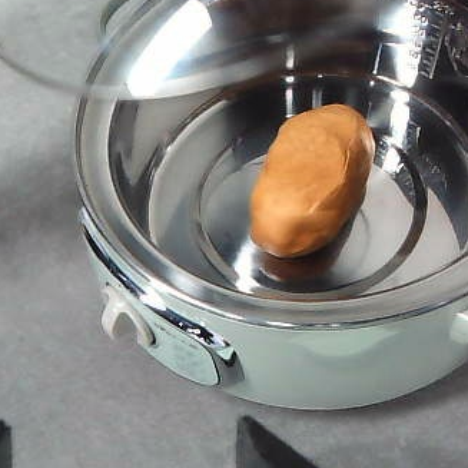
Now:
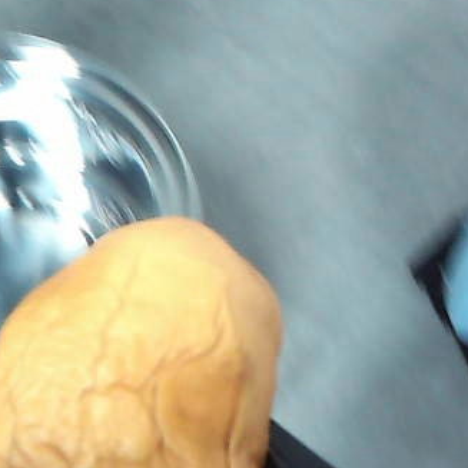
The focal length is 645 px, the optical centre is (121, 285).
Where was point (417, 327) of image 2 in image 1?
out of view
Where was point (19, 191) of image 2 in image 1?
hidden
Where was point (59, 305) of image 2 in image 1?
moved
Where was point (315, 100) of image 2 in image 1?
out of view
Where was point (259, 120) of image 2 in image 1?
out of view
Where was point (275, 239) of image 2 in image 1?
out of view
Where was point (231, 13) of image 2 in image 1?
out of view
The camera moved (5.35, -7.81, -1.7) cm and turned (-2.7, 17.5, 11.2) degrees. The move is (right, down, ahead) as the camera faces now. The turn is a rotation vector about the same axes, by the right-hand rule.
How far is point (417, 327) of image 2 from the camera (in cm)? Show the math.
Match in image 1: out of view, so can't triangulate
Estimated depth ≈ 44.8 cm
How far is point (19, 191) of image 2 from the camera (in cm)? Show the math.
Match in image 1: hidden, so can't triangulate
Estimated depth ≈ 44.7 cm
